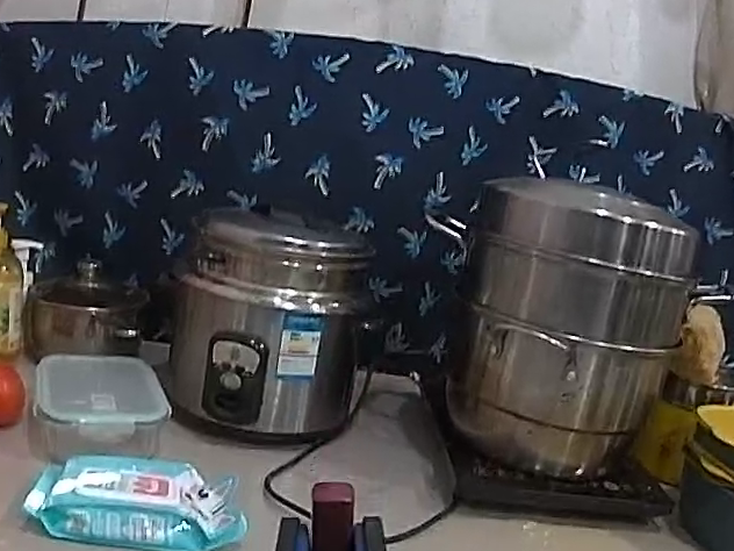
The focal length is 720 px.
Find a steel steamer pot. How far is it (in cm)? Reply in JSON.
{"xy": [576, 291], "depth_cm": 72.4}
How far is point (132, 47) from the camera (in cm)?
99.1
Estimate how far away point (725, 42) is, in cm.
104.9
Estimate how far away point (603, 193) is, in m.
0.748
